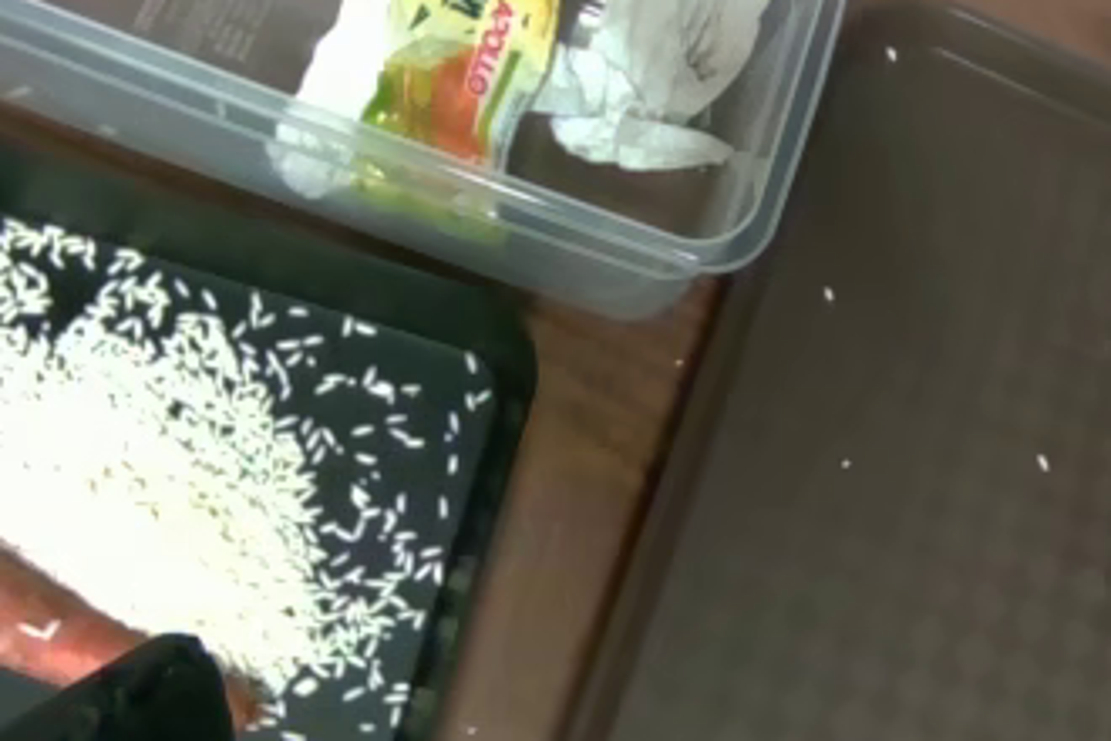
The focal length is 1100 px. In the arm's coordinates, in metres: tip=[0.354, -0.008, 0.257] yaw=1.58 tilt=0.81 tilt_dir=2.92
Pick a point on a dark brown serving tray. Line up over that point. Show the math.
Dark brown serving tray: pixel (1089, 405)
Going straight down, the gripper lands at: (477, 671)
Offset right in the picture ≈ 0.219 m
Offset up in the picture ≈ 0.096 m
Picture right, in the arm's axes = (cos(yaw), sin(yaw)) = (cos(1.58), sin(1.58)) = (-0.009, 1.000)
Picture up, in the arm's axes = (-sin(yaw), cos(yaw)) = (-1.000, -0.009)
Move = offset right · picture right + offset up · picture up = 0.219 · (-0.009, 1.000) + 0.096 · (-1.000, -0.009) = (-0.098, 0.218) m
New position = tip + move = (0.354, -0.008) + (-0.098, 0.218) = (0.256, 0.210) m
Distance to move = √((-0.098)² + 0.218²) = 0.239 m
Lined up to begin with (within 0.02 m)? 0.239 ≥ 0.02, so no
